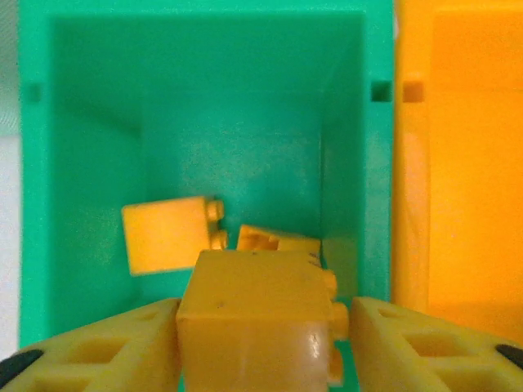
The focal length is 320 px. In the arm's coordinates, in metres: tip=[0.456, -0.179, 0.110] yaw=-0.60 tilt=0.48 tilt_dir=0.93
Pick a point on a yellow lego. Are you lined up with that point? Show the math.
Yellow lego: at (253, 319)
Where the gripper would land: (267, 314)
Error right in the picture ≈ -0.003 m
Error up in the picture ≈ 0.006 m
Picture right, in the arm's axes = (cos(yaw), sin(yaw)) = (cos(-0.60), sin(-0.60)) = (0.825, -0.565)
Picture up, in the arm's axes = (-sin(yaw), cos(yaw)) = (0.565, 0.825)
Move = error right × picture right + error up × picture up = -0.003 × (0.825, -0.565) + 0.006 × (0.565, 0.825) = (0.001, 0.007) m
New position = tip + move = (0.456, -0.179) + (0.001, 0.007) = (0.457, -0.172) m
Distance to move = √(0.001² + 0.007²) = 0.007 m
Lined up (within 0.02 m)? 0.007 < 0.02, so yes
